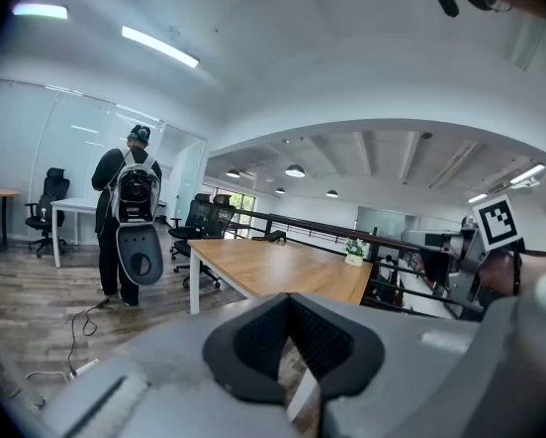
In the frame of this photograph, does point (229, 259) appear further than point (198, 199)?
No

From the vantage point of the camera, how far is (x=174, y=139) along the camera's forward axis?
2.920 meters

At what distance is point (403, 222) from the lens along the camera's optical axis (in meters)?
5.266

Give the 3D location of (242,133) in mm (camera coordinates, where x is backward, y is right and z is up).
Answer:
(-2469, -560, 1543)

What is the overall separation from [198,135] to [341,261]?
351.7 centimetres

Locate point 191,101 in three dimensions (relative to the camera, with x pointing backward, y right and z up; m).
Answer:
(-2.490, -1.763, 2.464)

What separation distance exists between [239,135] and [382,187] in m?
6.069

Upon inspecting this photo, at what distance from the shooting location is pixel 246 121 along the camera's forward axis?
2454 millimetres

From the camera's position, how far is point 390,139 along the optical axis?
3.159 m

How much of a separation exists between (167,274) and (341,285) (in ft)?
6.778

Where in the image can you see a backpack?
(130, 219)

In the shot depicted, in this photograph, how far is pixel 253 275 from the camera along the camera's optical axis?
62.0 cm

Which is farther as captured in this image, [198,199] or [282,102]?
[198,199]

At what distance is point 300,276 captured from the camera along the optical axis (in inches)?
26.68

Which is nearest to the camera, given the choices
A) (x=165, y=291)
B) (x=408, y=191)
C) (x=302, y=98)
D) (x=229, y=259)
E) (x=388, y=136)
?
(x=229, y=259)

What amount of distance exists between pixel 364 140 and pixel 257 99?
324.5 centimetres

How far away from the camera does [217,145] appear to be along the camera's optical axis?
3.005 meters

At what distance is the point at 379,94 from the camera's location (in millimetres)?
1071
